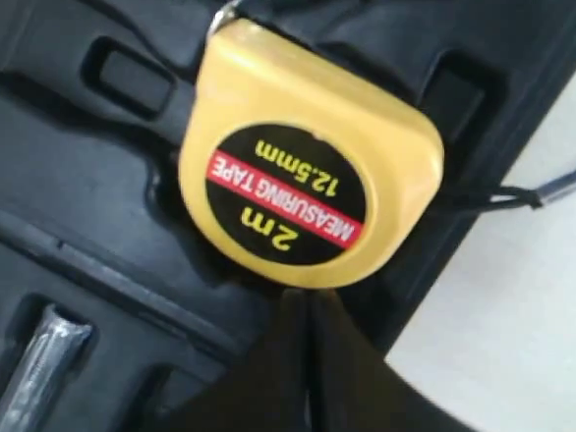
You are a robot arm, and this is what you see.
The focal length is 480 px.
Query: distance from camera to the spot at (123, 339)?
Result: Close to 139 millimeters.
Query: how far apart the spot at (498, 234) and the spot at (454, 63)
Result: I get 56 millimeters.
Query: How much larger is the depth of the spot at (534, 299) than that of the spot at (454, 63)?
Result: Looks like 29 millimeters.
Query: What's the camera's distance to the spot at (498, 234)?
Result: 148 millimeters, roughly.
